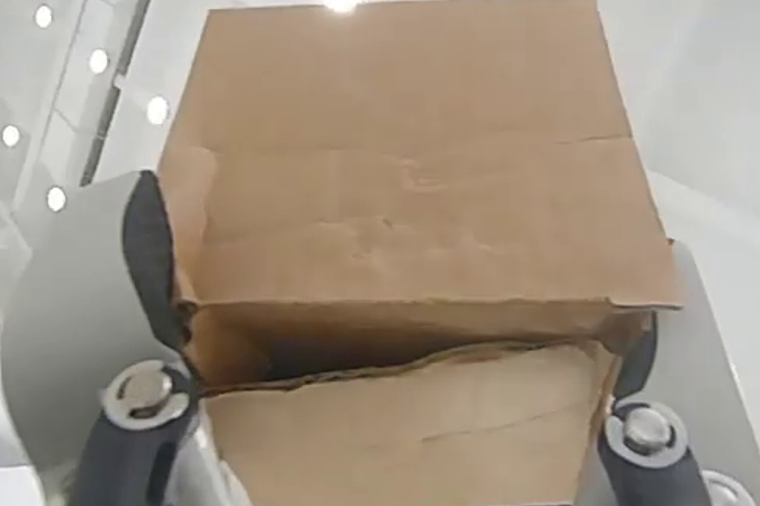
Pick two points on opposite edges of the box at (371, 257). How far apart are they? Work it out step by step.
Physical span ~ 7.3 cm
Edge pixels: (177, 269), (666, 240)
Apparent span = sqrt((666 - 177)**2 + (269 - 240)**2) = 490 px
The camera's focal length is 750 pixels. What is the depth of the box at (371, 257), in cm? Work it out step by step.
Depth = focal length * physical span / apparent span = 750 * 7.3 / 490 = 11.2 cm
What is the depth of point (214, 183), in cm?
11.9
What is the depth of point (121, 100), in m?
9.071
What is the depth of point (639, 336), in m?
0.108
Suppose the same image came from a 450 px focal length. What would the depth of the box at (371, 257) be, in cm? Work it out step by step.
Depth = focal length * physical span / apparent span = 450 * 7.3 / 490 = 6.7 cm
